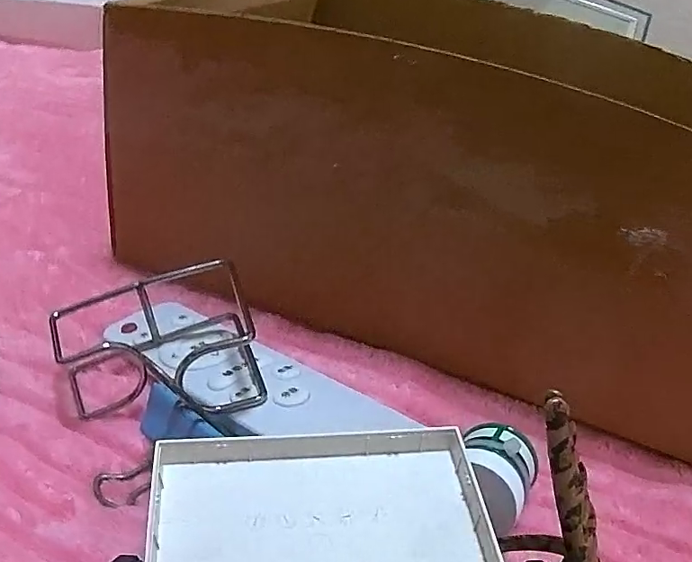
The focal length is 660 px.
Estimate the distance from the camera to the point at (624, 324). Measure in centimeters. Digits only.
22.9

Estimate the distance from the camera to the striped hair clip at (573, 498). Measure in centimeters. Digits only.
14.6

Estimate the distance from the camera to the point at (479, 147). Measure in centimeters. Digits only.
22.2

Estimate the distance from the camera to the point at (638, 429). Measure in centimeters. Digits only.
24.5

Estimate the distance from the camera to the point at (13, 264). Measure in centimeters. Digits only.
29.1

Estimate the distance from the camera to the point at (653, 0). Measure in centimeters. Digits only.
118.3

